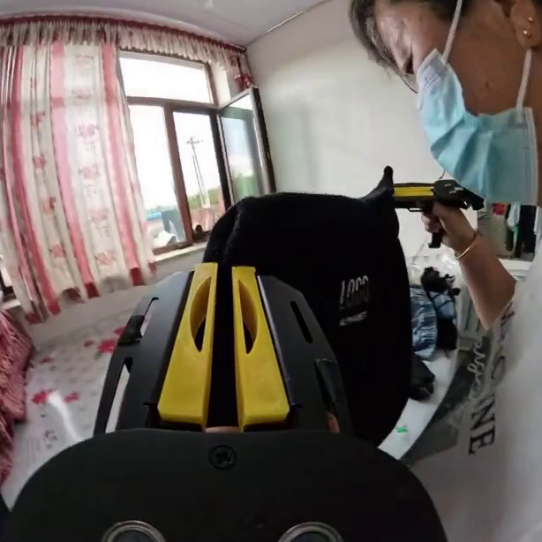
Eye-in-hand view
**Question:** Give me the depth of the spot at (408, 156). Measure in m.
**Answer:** 1.61 meters

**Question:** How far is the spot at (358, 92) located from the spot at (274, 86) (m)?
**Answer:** 0.83 meters

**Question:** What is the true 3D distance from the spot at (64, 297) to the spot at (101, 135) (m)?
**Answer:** 1.10 meters

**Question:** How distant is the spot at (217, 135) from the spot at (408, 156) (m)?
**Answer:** 1.74 meters

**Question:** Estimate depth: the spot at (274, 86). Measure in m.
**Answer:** 1.97 meters

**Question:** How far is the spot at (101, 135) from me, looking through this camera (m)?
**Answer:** 1.23 meters

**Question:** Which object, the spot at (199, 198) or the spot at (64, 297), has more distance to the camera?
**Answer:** the spot at (199, 198)

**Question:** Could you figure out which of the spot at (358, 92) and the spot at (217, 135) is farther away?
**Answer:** the spot at (217, 135)

